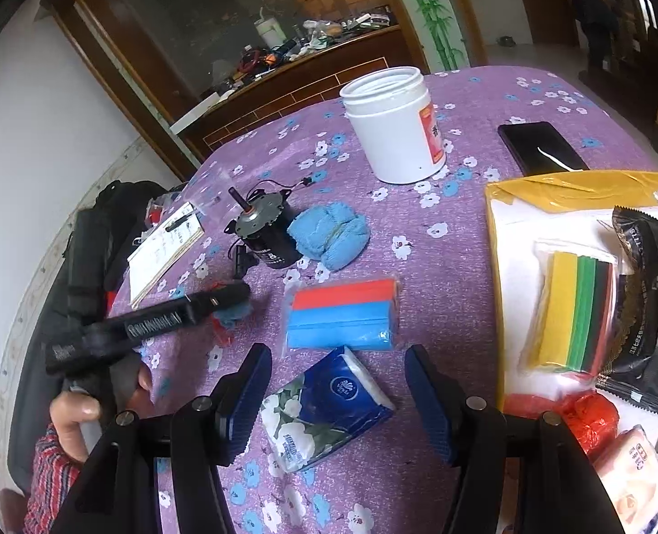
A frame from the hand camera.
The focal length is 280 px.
How far away does the point at (384, 217) sit from the point where this was shot?
0.255m
Does the photo show a red-and-blue sponge pack?
yep
What distance is the point at (142, 185) from the camera at?
1.242m
Who's farther from the camera here, the black phone or the point at (153, 120)? Don't guess: give "N/A" if it isn't shown.
the point at (153, 120)
Find a purple flowered cloth. Give the pixel, then the depth in m. Don't guess: give "N/A" if it isn't shown.
(487, 102), 0.311m
If I'm looking through this camera, how far away is the notepad? Don't guess: give "N/A" if it isn't shown.
0.448m
